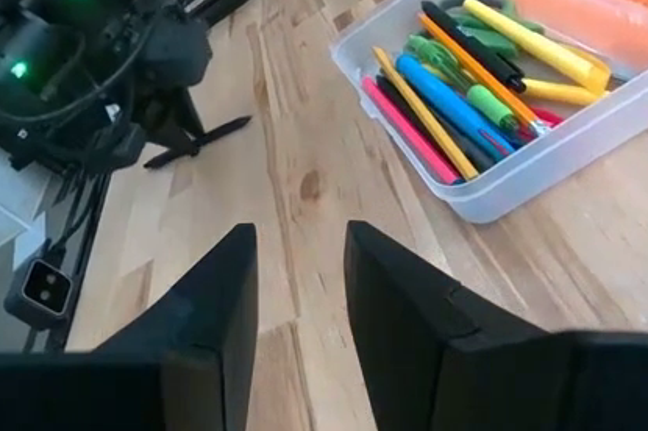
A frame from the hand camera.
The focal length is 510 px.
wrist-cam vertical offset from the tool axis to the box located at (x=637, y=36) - up 2.3 centimeters
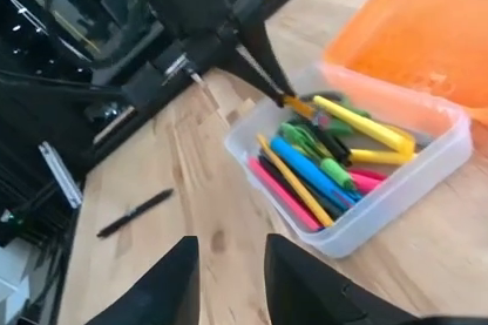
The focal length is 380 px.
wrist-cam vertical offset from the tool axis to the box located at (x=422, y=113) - up 0.8 centimeters
